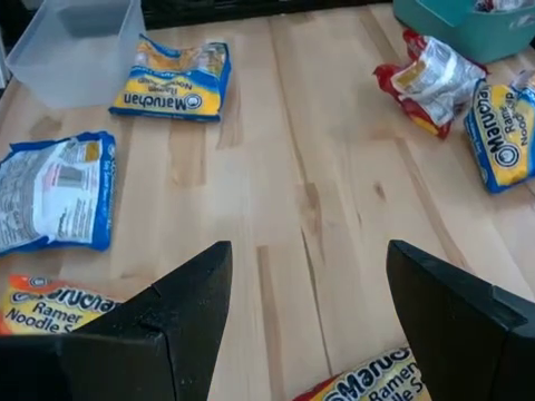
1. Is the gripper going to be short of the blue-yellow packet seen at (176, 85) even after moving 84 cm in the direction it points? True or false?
false
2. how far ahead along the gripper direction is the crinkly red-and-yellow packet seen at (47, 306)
around 12 cm
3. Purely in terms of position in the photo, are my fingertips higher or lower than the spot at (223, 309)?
higher
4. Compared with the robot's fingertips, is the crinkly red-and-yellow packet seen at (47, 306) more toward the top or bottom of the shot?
bottom
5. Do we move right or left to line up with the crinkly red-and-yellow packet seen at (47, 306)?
left
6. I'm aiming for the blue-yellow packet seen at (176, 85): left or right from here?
left
